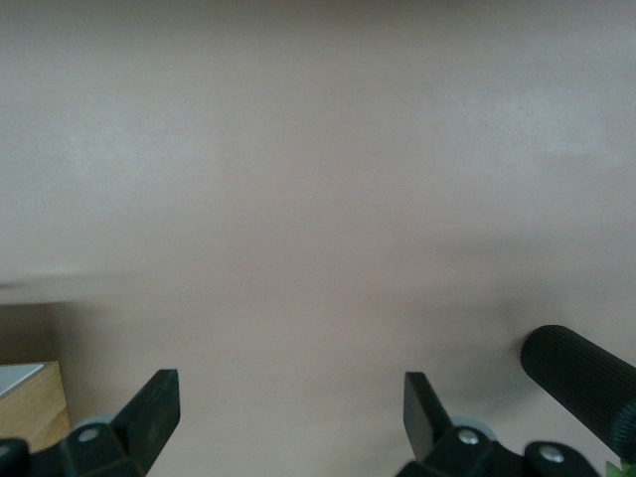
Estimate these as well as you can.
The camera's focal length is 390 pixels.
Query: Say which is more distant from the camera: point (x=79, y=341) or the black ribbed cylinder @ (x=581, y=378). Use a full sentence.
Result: Looking at point (x=79, y=341) and the black ribbed cylinder @ (x=581, y=378), the one further back is point (x=79, y=341).
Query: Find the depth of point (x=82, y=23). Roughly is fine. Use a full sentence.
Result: The scene depth at point (x=82, y=23) is 50 cm.
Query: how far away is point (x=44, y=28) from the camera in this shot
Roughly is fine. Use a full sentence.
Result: Judging by eye, point (x=44, y=28) is 50 cm from the camera.
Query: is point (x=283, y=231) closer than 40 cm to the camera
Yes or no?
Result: No
